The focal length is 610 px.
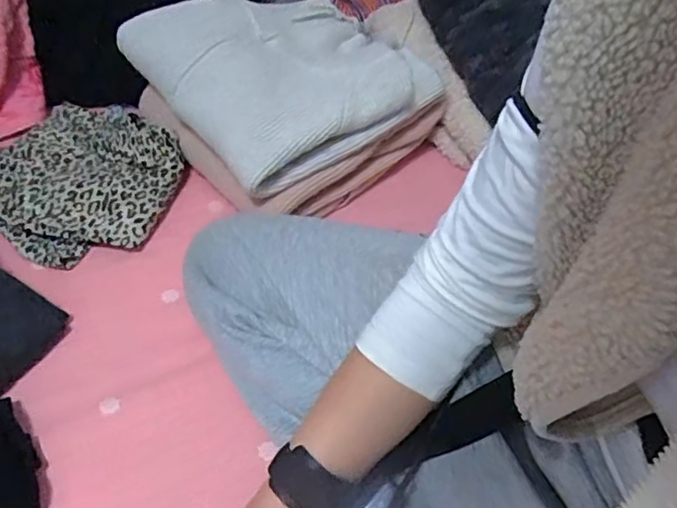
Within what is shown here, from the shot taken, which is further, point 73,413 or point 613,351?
point 73,413

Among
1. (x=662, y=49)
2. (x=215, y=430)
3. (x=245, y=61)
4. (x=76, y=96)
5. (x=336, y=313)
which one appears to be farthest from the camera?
(x=76, y=96)

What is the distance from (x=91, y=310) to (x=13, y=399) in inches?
4.39

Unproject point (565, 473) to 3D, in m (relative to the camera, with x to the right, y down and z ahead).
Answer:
(0.140, 0.136, 0.379)

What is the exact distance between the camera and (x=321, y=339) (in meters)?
0.488

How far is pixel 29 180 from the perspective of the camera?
0.723 m

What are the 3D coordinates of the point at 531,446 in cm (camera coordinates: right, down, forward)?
(12.4, 12.4, 39.4)

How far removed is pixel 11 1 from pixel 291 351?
66.7 cm

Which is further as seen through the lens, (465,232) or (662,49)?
(465,232)

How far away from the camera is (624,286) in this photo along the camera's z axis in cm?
24.7

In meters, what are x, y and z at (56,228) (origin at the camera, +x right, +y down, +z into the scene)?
(-0.319, -0.028, 0.681)

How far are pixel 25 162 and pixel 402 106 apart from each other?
1.528ft

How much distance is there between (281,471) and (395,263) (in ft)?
0.620

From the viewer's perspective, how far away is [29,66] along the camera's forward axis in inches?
32.50

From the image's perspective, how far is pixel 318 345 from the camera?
48.8 cm

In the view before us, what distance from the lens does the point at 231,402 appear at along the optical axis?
576 mm

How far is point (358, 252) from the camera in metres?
0.522

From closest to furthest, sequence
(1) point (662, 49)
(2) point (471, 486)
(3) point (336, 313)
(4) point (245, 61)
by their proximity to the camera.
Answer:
(1) point (662, 49) < (2) point (471, 486) < (3) point (336, 313) < (4) point (245, 61)

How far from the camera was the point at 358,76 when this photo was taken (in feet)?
2.262

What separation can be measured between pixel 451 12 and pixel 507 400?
56.1cm

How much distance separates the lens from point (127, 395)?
0.580 metres

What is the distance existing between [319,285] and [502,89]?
15.23 inches

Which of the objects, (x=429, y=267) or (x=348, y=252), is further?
(x=348, y=252)
